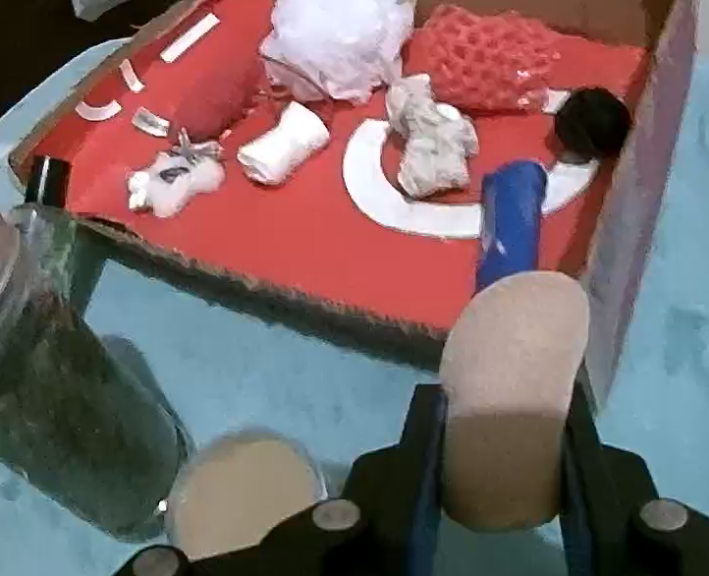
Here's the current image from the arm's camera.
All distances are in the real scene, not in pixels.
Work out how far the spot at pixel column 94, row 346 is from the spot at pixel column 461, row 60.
~22 cm
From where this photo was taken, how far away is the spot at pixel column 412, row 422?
~11 cm
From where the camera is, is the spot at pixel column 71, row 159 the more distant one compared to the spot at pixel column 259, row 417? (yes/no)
Yes
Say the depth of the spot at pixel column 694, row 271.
~22 cm
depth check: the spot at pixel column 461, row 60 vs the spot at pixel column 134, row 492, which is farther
The spot at pixel column 461, row 60
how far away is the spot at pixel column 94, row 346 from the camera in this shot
~18 cm
